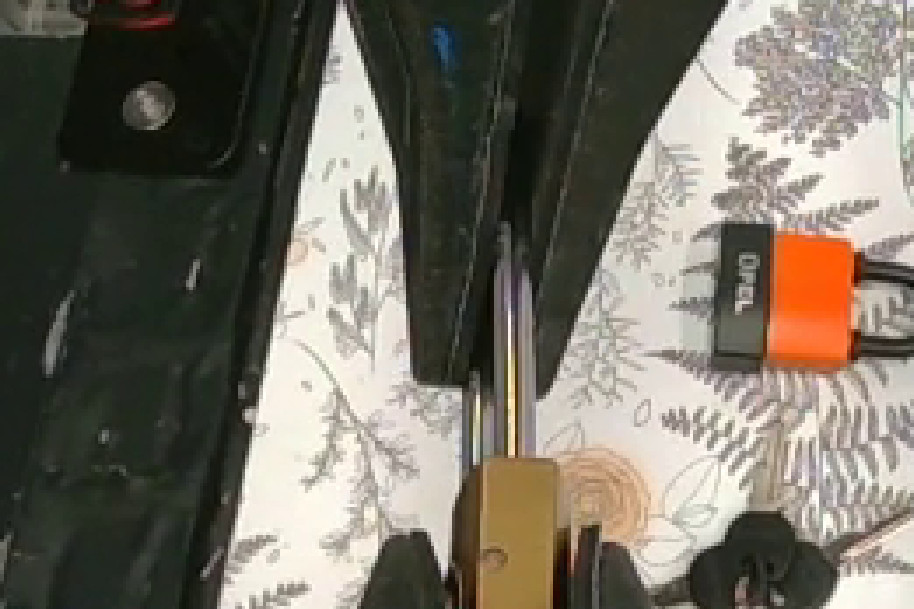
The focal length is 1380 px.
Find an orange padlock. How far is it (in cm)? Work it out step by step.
Pixel: (786, 309)
Edge pixels: (829, 239), (829, 369)
Apparent size = 369 − 239 = 130 px
Real size ≈ 4.1 cm
Depth = focal length × real size ÷ apparent size = 1380 × 4.1 ÷ 130 = 43.5 cm
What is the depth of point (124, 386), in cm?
47.0
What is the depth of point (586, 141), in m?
0.144
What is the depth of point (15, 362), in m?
0.477
